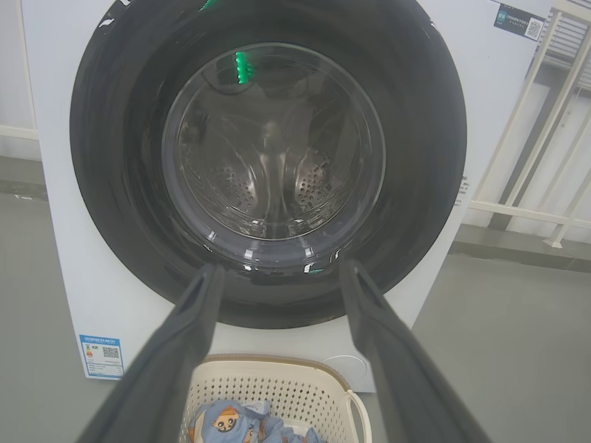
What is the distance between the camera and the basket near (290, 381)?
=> 539 millimeters.
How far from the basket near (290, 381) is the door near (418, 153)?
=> 441 millimeters.
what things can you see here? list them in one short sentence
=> there's a front-loading washing machine, a cream basket with blue printed fabric in it, white railings and two gripper fingers.
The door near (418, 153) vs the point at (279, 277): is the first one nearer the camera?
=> Yes.
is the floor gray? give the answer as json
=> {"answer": "yes"}
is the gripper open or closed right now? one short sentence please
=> the gripper is open.
